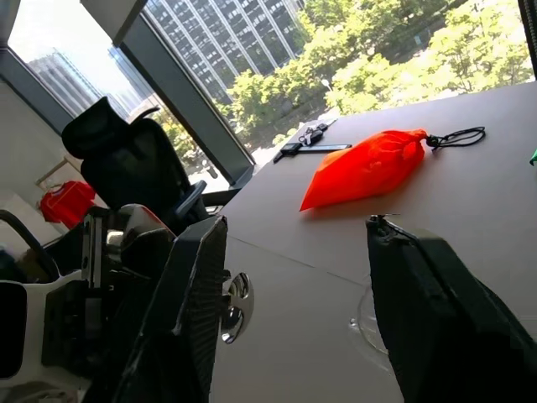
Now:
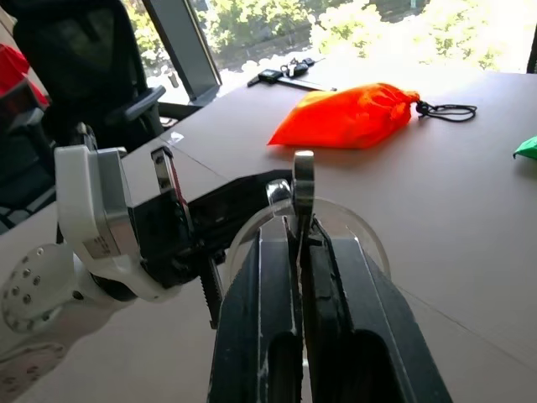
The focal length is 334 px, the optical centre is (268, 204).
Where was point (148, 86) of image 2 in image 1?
[191, 183]
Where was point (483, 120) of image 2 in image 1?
[493, 137]
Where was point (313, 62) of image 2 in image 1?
[326, 126]
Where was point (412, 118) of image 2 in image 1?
[426, 153]
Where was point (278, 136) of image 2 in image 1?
[307, 201]
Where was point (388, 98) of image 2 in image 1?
[395, 143]
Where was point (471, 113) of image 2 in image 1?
[481, 133]
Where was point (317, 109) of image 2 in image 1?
[335, 168]
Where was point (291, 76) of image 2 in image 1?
[309, 144]
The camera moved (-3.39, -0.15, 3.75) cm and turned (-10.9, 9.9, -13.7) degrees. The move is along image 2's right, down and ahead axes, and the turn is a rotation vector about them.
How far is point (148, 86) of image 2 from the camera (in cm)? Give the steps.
In image 1: (191, 183)
Lens distortion: small
Without the rotation = (191, 183) rotated by (10.9, -9.9, 13.7) degrees = (139, 88)
Shift in x = 139 − 148 = -9 px, too small to triangulate
Estimated depth ≈ 98.2 cm
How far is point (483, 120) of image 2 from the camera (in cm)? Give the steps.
In image 1: (493, 137)
Lens distortion: small
Without the rotation = (493, 137) rotated by (10.9, -9.9, 13.7) degrees = (440, 125)
Shift in x = 440 − 483 = -43 px
Pixels from centre = 440 − 268 = 172 px
Depth = (focal length × move right − pixels from centre × move ahead) / shift = (334 × (-3.39) − 172 × 3.75) / (-43) = (-1132.26 − 645) / (-43) = -1777.26 / (-43) = 41.3 cm
